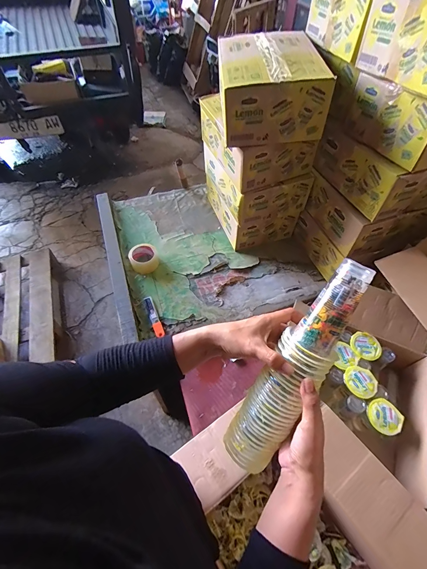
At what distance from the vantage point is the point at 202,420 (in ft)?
2.30

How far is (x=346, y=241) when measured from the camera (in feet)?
2.55

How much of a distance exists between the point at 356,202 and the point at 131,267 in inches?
28.39

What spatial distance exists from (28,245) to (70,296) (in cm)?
57.6

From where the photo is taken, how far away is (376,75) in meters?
0.58

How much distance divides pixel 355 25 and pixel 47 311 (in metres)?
1.65

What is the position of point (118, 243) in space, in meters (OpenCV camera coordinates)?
(-0.329, -0.141, 0.945)

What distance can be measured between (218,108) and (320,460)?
92.1 centimetres

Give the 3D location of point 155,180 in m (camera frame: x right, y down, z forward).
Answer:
(-0.519, -0.928, 2.444)

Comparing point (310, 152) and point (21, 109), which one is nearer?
point (310, 152)

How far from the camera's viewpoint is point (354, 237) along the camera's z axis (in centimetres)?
75.1

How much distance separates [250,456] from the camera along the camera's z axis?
0.38 m

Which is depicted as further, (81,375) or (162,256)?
(162,256)

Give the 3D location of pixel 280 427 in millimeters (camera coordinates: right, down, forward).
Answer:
(91, 194, 371)

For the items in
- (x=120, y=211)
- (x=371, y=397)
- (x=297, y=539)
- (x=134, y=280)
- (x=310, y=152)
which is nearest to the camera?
(x=297, y=539)

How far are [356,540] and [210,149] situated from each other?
40.72 inches

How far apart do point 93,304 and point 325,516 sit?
4.903 ft

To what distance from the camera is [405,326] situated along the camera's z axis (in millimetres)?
698

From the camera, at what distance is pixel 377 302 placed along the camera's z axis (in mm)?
719

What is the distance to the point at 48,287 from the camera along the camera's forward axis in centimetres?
155.8

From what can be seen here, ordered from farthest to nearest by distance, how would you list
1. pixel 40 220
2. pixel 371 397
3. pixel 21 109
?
pixel 40 220 → pixel 21 109 → pixel 371 397

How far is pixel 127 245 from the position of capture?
0.97 meters
